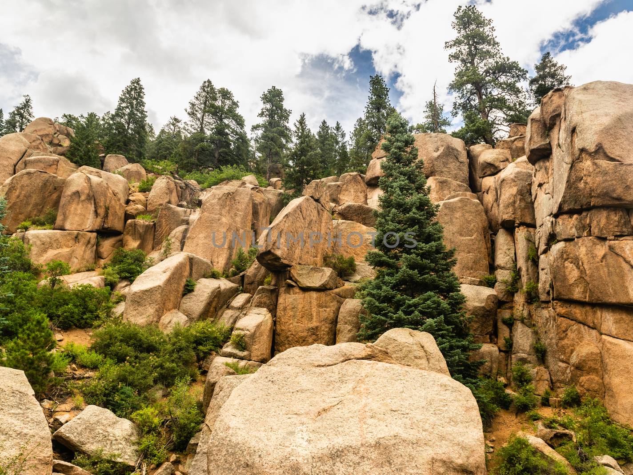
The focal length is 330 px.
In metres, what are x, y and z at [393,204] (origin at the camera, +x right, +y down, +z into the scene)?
(3.71, -1.58, 15.70)

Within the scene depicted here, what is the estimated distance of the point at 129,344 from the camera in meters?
14.3

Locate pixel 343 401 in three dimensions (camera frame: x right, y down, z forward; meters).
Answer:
(0.59, 3.55, 7.03)

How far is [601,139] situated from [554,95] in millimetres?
4955

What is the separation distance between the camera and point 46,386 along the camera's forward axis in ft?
34.2

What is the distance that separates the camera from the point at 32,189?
75.1 ft

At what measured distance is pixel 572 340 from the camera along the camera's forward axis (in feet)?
45.7

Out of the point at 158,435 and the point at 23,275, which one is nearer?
the point at 158,435

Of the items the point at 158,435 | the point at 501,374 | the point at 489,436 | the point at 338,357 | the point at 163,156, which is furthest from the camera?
the point at 163,156

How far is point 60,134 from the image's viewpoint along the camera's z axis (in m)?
38.7

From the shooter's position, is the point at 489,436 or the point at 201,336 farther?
the point at 201,336

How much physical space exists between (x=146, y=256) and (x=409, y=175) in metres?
18.6

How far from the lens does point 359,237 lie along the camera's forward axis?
22.6 metres

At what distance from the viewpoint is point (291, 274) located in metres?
17.7

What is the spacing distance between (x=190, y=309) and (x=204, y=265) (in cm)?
334

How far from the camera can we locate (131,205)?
27.1 m

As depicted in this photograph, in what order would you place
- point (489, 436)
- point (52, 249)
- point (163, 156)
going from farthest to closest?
point (163, 156), point (52, 249), point (489, 436)

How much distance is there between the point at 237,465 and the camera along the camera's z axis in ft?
18.9

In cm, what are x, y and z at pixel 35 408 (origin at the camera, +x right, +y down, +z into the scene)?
(-723, 439, 830)

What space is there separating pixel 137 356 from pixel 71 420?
172 inches

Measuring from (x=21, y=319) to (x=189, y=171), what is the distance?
1164 inches

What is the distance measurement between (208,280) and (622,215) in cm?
2004
